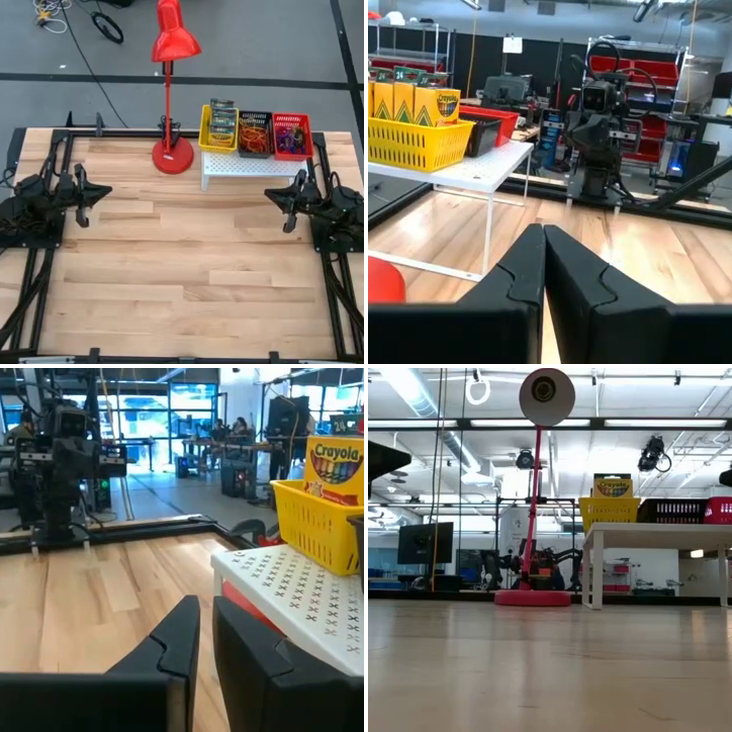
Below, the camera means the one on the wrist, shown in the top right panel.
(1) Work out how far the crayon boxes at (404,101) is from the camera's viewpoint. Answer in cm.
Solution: It's 38.8 centimetres away.
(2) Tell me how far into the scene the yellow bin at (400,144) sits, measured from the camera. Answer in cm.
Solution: The camera is 37.7 centimetres from the yellow bin at (400,144).
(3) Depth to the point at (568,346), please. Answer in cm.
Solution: 7.6 centimetres or so.
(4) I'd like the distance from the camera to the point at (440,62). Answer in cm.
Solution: I'd estimate 428.8 centimetres.
